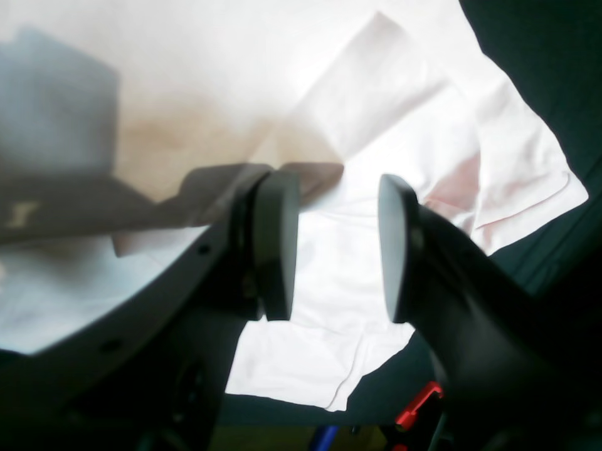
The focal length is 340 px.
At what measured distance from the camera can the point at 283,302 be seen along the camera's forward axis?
95mm

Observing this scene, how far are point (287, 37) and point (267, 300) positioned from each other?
0.313ft

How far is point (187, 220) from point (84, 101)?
0.054 meters

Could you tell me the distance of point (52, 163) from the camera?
0.122 m

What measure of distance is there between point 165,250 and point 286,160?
2.51 inches

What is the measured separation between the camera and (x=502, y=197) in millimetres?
175

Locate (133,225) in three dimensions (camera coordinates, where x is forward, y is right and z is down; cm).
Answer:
(14.2, -6.5, 0.0)

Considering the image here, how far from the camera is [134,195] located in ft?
0.449

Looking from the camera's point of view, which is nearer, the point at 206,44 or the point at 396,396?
the point at 206,44

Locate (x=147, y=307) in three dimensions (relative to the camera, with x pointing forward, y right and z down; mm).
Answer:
(66, -28, 15)

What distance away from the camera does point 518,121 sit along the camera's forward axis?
162 millimetres

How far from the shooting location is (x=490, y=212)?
17.7cm

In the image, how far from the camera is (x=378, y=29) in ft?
0.440

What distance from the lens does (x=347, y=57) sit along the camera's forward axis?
5.29 inches

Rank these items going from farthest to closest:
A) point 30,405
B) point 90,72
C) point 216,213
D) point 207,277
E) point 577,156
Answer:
point 577,156, point 216,213, point 90,72, point 207,277, point 30,405

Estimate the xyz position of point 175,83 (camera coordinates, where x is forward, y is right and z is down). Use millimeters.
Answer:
(123, -43, -49)

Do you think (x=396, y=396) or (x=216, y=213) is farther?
(x=396, y=396)

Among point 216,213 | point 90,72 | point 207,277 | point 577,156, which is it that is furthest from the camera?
point 577,156

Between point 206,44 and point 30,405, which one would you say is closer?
point 30,405

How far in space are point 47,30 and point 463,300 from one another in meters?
0.133

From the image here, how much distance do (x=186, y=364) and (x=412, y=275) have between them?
0.056 meters

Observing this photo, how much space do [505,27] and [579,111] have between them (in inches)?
4.11

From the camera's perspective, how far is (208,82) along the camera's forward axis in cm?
12.6
